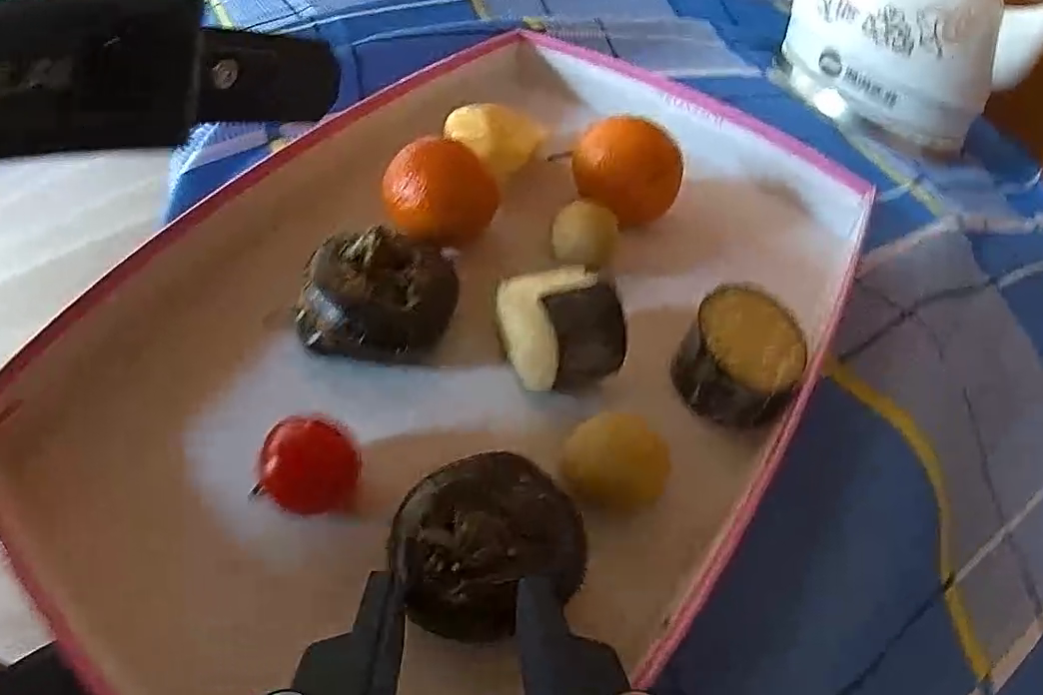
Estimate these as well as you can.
hey which is further back, the white kettle or the blue plaid cloth
the white kettle
Test: the small tan round fruit at <612, 455> width greater than 47 millimeters? (yes/no)
no
